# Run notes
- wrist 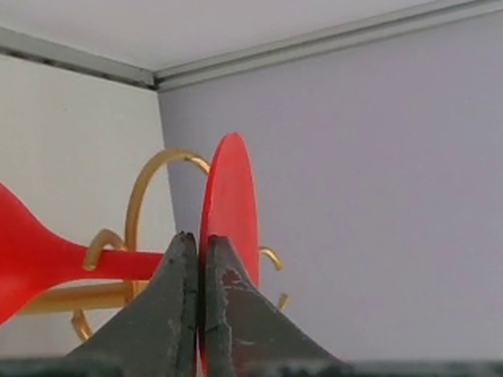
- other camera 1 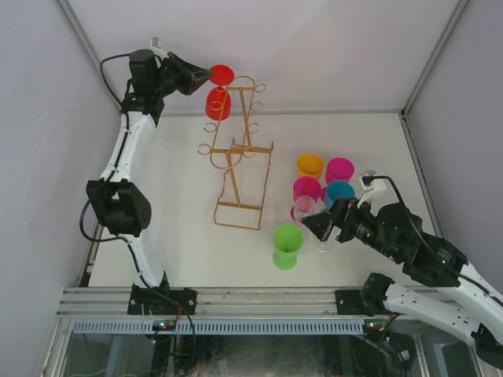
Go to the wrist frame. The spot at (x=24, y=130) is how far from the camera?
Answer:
Roughly 0.646 m from the viewpoint.
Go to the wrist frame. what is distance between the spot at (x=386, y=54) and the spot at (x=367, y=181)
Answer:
Roughly 0.179 m.
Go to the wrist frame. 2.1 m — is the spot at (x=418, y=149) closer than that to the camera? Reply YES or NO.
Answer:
YES.
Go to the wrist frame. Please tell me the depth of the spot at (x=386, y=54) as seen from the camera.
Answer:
That's 0.867 m.
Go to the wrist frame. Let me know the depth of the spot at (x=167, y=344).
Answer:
It's about 0.081 m away.
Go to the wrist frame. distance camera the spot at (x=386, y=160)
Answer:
I'd say 0.872 m.
